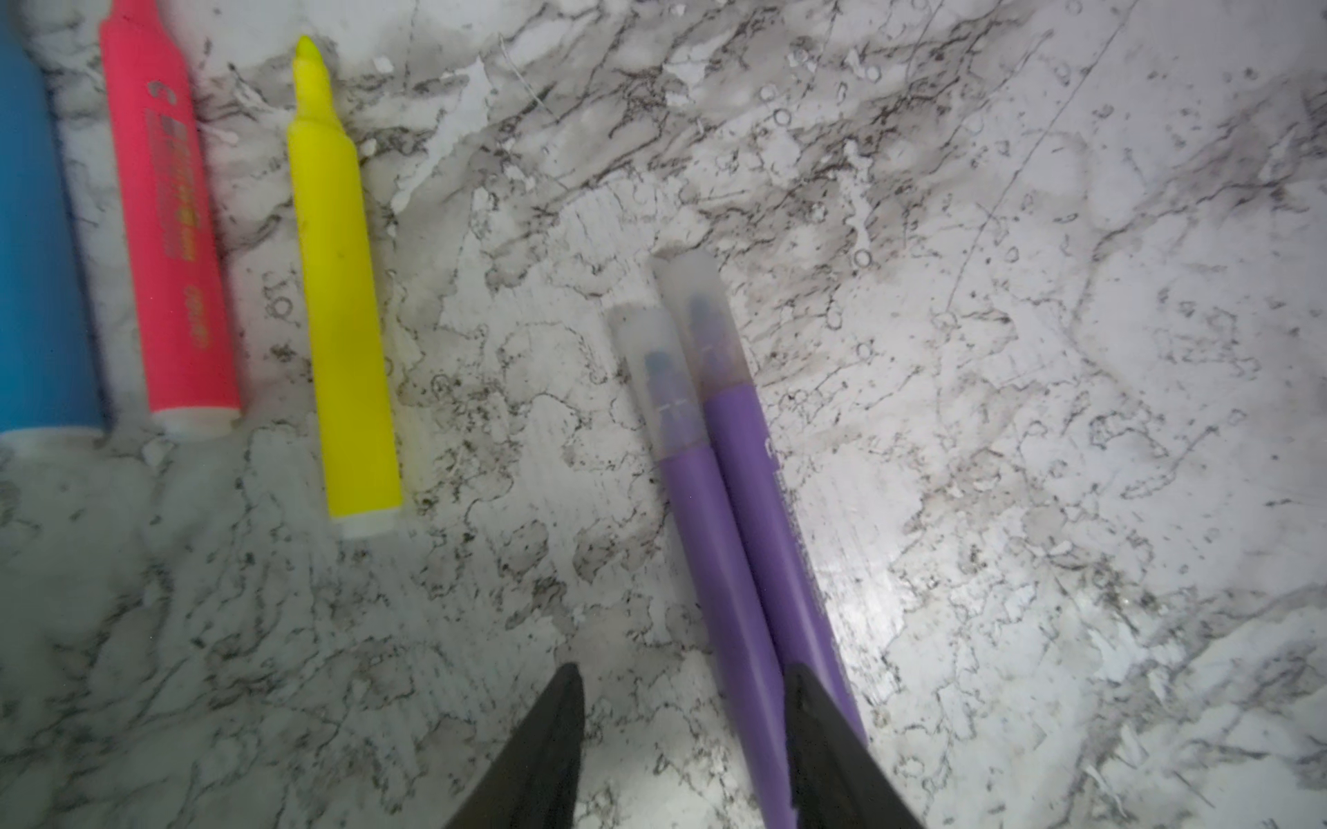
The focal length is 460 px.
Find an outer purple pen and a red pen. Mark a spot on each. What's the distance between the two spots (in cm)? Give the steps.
Outer purple pen: pixel (688, 274), depth ≈ 13.4 cm
Red pen: pixel (154, 128), depth ≈ 11.5 cm
Difference in the image plane ≈ 13.6 cm
Depth difference = 13.4 - 11.5 = 1.9 cm
Straight-line distance = √(difference in the image plane² + depth difference²) = √(13.6² + 1.9²) = 13.7 cm
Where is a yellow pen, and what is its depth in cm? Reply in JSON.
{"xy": [361, 473], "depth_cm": 11.1}
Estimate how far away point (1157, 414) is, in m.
0.143
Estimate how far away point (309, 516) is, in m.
0.121
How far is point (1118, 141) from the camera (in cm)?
15.0
